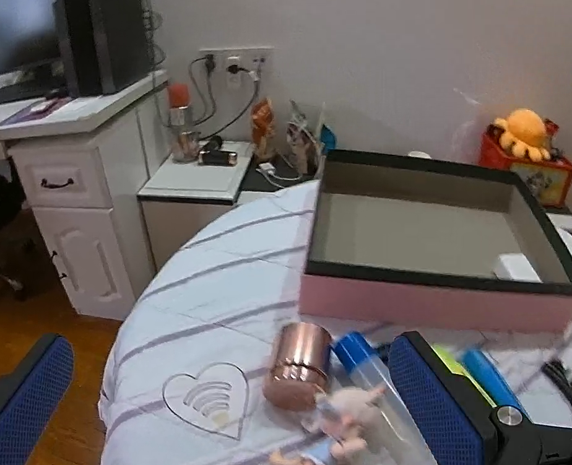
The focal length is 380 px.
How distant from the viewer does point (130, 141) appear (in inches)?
39.28

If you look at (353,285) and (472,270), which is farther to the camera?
(472,270)

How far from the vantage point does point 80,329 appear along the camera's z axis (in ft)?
3.778

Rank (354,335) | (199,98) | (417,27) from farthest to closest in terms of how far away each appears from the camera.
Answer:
(199,98) > (417,27) > (354,335)

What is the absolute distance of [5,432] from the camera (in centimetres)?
5.8

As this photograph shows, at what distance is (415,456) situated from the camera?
219 mm

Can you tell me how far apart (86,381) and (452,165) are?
1.116 metres

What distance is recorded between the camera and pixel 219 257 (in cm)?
39.3

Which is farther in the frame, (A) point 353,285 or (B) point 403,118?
(B) point 403,118

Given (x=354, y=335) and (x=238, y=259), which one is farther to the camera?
(x=238, y=259)

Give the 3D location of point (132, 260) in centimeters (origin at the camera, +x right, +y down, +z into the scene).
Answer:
(-45.5, 8.5, 107.1)

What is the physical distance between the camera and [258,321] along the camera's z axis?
0.323 metres

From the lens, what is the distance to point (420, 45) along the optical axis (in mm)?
1082

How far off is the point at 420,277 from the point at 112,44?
1000mm

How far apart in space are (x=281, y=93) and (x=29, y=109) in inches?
32.26

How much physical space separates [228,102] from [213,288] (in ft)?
3.396

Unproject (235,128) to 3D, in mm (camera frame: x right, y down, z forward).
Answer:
(-173, -367, 1305)

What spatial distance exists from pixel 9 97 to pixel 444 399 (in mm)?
1516

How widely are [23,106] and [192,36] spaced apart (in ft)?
2.009

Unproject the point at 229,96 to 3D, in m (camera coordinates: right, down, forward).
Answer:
(-0.183, -0.466, 1.238)

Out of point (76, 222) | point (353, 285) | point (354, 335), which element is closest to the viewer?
point (354, 335)

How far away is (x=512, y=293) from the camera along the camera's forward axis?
0.287 metres

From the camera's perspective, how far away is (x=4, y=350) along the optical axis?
1026 mm
